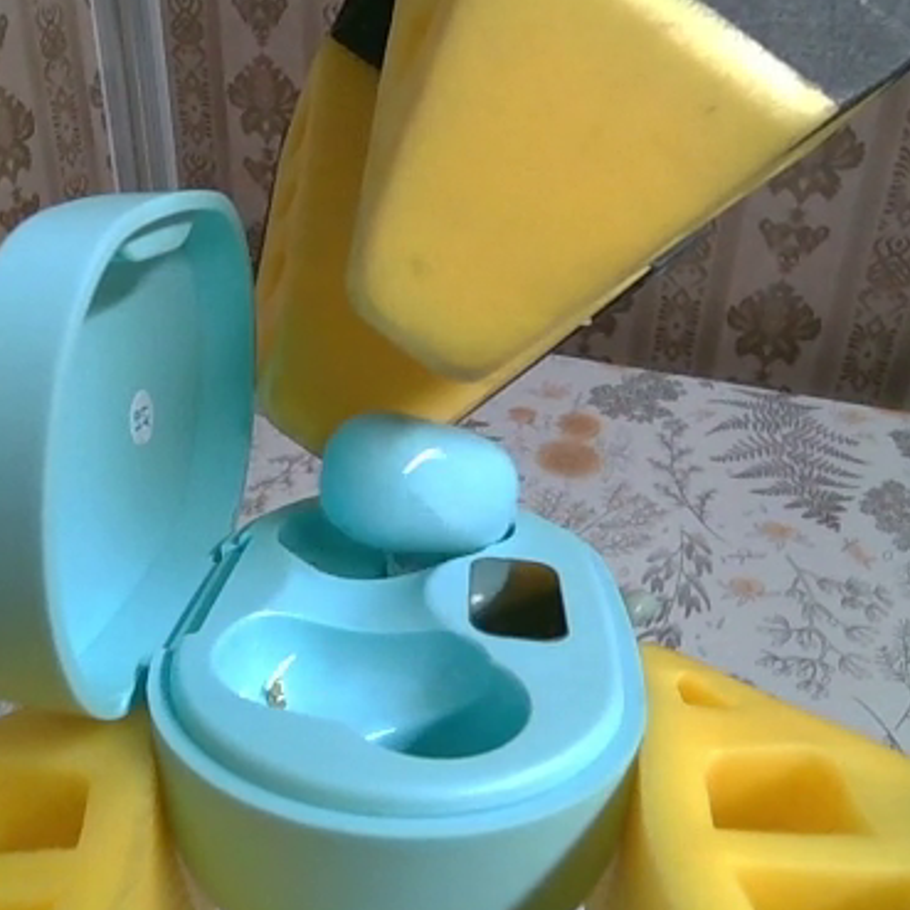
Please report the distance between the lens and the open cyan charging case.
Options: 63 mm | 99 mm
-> 63 mm
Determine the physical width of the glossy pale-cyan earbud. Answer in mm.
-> 13 mm
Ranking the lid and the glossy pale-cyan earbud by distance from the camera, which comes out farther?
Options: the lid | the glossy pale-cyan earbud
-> the glossy pale-cyan earbud
